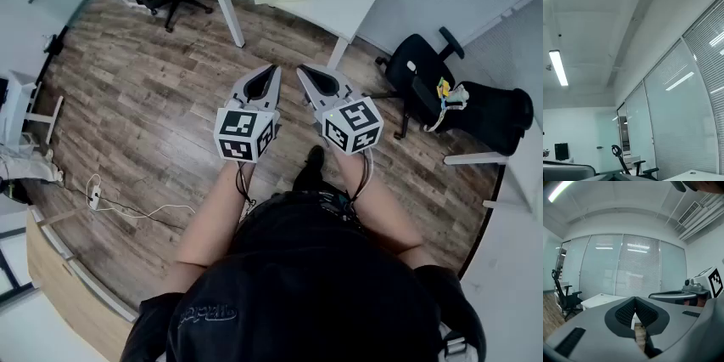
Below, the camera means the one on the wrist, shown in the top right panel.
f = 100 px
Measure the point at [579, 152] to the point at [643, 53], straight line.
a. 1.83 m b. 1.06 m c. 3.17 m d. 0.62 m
c
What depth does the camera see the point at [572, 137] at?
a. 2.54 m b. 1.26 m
a
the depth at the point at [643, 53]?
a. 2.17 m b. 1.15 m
a
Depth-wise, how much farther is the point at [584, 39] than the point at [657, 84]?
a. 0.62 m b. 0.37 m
b
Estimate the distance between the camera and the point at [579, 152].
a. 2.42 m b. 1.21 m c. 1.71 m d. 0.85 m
a
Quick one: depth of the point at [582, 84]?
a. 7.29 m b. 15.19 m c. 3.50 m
c
